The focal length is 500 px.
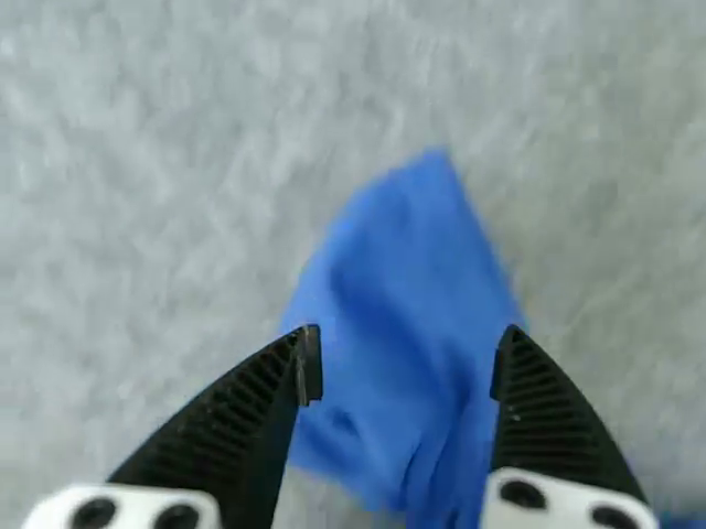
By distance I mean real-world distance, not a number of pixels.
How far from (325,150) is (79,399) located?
0.14 m

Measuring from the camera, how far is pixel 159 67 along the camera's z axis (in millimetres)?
174

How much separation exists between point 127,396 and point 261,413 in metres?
0.12

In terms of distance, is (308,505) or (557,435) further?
(308,505)

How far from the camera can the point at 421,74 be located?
17.9cm

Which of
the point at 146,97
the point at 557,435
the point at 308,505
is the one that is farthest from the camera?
the point at 308,505

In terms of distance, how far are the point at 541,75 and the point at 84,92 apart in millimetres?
162

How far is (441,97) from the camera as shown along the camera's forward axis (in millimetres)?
181

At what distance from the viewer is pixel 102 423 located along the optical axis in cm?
19.7

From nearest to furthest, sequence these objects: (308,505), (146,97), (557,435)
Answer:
(557,435)
(146,97)
(308,505)

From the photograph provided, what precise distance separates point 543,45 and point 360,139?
0.07 metres

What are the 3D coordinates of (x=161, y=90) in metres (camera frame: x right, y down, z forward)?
(-0.062, -0.058, 0.175)

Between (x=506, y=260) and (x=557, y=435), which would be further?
(x=506, y=260)

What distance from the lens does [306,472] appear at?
219mm

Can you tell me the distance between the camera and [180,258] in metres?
0.18

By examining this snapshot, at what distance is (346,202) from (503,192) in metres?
0.06

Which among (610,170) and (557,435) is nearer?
(557,435)

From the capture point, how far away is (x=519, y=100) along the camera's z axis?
18.3 cm

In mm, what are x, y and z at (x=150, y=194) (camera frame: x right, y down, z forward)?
(-68, -23, 181)

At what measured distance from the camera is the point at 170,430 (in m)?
0.09

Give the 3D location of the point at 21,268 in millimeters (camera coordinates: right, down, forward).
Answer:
(-117, 4, 185)

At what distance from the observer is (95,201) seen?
0.591ft

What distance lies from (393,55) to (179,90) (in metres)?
0.08
